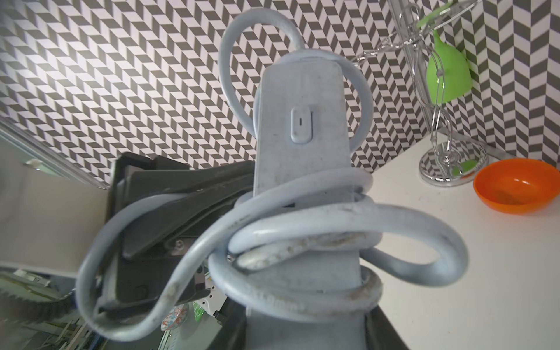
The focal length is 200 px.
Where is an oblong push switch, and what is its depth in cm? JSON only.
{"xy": [301, 124], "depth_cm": 8.4}
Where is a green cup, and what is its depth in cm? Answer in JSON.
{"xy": [449, 75], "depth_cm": 42.3}
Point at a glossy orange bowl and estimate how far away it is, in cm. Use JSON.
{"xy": [518, 187], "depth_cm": 38.1}
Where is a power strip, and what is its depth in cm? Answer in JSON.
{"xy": [300, 151], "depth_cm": 8.2}
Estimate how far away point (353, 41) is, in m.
0.52
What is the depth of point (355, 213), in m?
0.07
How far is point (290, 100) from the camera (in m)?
0.09
